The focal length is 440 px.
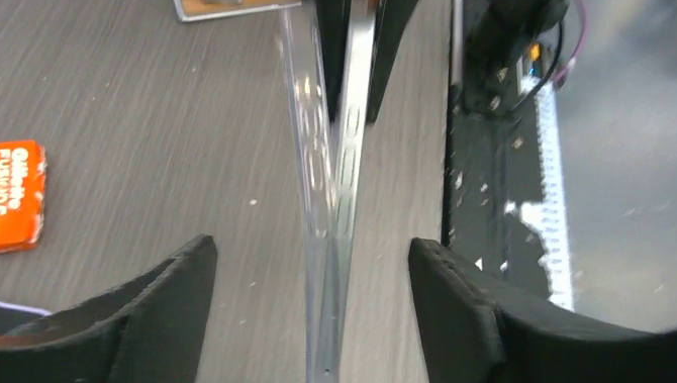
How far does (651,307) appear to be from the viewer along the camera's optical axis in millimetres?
447

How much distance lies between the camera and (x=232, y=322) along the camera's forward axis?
0.382 meters

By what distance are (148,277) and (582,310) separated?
448 millimetres

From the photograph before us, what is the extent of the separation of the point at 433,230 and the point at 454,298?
357 millimetres

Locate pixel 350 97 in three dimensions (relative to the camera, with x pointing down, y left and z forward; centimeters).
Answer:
(-2.8, -0.3, 12.8)

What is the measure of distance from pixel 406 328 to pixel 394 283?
43mm

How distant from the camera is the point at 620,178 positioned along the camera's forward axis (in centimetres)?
50.8

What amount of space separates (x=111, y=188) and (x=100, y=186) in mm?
11

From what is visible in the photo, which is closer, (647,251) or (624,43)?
(647,251)

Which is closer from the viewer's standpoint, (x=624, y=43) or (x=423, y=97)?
(x=423, y=97)

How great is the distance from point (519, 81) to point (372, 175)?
9.00 inches

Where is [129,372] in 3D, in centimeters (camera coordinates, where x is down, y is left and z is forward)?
(3.2, 3.7, 7.7)

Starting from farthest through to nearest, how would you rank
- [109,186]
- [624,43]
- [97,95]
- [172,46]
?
[624,43] → [172,46] → [97,95] → [109,186]

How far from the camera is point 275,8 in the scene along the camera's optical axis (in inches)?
21.14

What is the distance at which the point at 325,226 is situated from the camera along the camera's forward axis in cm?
12.9

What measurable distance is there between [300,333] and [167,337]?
30.7cm

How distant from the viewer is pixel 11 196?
1.233 feet

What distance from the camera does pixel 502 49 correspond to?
0.509m

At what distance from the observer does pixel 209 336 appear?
375 millimetres

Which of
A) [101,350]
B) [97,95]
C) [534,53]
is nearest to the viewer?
[101,350]

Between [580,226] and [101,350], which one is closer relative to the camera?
[101,350]

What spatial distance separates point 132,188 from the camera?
41.7cm

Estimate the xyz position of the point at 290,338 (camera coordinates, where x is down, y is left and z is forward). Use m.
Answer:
(0.129, 0.043, 0.384)
